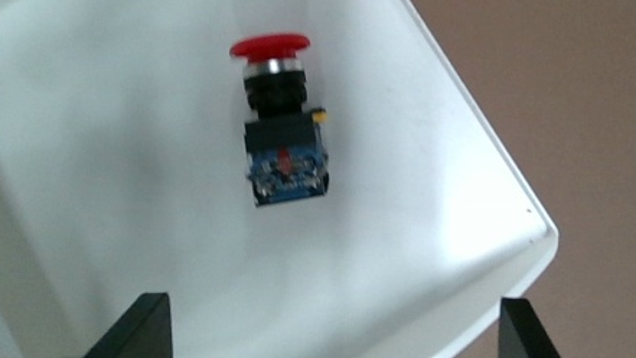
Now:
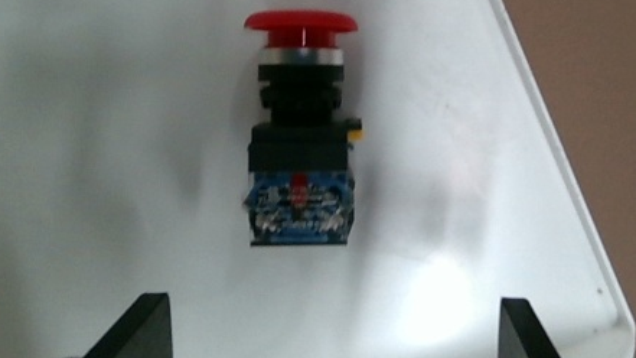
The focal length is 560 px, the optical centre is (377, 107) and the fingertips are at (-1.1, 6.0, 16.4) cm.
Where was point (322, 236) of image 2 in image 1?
[305, 191]
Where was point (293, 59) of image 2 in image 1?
[266, 70]
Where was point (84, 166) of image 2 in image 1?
[130, 181]
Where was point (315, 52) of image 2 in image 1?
[281, 62]
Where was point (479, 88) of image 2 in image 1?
[411, 75]
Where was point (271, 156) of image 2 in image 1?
[261, 140]
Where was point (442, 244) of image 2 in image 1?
[401, 192]
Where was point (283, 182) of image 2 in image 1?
[272, 157]
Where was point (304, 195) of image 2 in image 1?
[288, 164]
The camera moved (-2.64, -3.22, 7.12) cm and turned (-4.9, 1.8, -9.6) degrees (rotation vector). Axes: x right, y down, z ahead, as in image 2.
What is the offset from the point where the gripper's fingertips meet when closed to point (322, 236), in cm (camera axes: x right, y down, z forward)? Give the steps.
Same point in image 1: (305, 191)
Lens distortion: small
Without the rotation = (305, 191) rotated by (4.9, -1.8, 9.6) degrees = (279, 128)
Shift in y = 128 - 236 = -108 px
Pixels from centre = 128 - 107 = 21 px
Depth = (focal length * move down - pixels from centre * move ahead) / shift = (560 * (-3.22) - 21 * 7.12) / (-108) = (-1803.2 - 149.52) / (-108) = -1952.72 / (-108) = 18.1 cm
Right of the camera = (x - centre x) * depth / focal length = (322 - 377) * 18.1 / 560 = -1.8 cm
Down from the camera = (y - centre y) * depth / focal length = (236 - 107) * 18.1 / 560 = 4.2 cm
From the fingertips = (right, down, depth) - fingertips = (-1.8, 4.2, 18.1) - (-1.1, 6.0, 16.4) = (-0.7, -1.8, 1.7) cm
Between the fingers? no
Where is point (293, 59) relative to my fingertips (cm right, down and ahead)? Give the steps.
Same point in image 1: (266, 70)
Lens distortion: small
Without the rotation = (266, 70) rotated by (4.9, -1.8, 9.6) degrees = (258, 1)
Shift in y = 1 - 59 = -58 px
Pixels from centre = 1 - 107 = -106 px
Depth = (focal length * move down - pixels from centre * move ahead) / shift = (560 * (-3.22) - (-106) * 7.12) / (-58) = (-1803.2 - (-754.72)) / (-58) = -1048.48 / (-58) = 18.1 cm
Right of the camera = (x - centre x) * depth / focal length = (293 - 377) * 18.1 / 560 = -2.7 cm
Down from the camera = (y - centre y) * depth / focal length = (59 - 107) * 18.1 / 560 = -1.6 cm
From the fingertips = (right, down, depth) - fingertips = (-2.7, -1.6, 18.1) - (-1.1, 6.0, 16.4) = (-1.6, -7.6, 1.7) cm
Between the fingers? no
